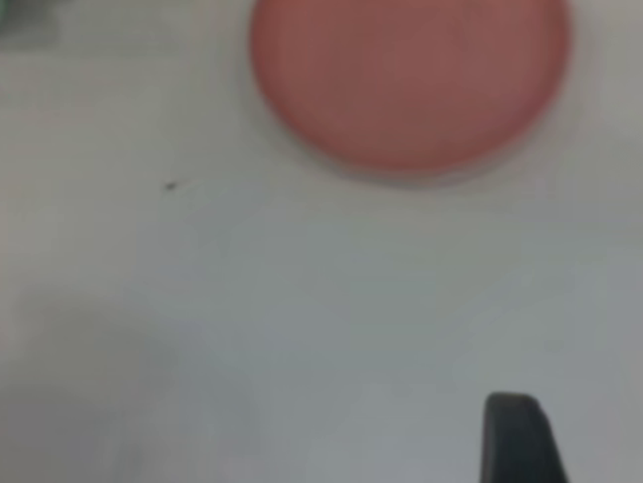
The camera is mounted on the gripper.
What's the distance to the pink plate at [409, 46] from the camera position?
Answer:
517 millimeters.
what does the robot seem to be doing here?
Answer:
unclear, maybe working around a plate
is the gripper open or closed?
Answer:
can't tell, only one finger shows
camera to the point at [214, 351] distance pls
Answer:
465 millimeters.
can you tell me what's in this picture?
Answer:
a blurry view of a pale surface with a reddish-pink round plate at the top, a bit of something green in the top left corner, and a dark gripper finger at the bottom right.
